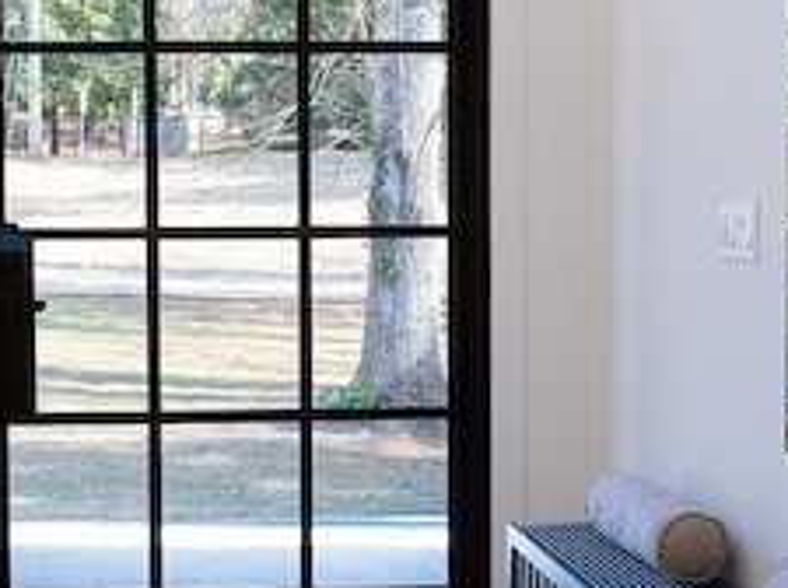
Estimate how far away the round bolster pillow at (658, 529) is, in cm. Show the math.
Edge pixels: (588, 488), (728, 567)
Real size ≈ 34.7 cm
Size in the image = √((728 − 588)² + (567 − 488)²) = 161 px
Focal length ≈ 1490 px
Distance = focal length × real size / size in the image = 1490 × 34.7 / 161 = 321.1 cm
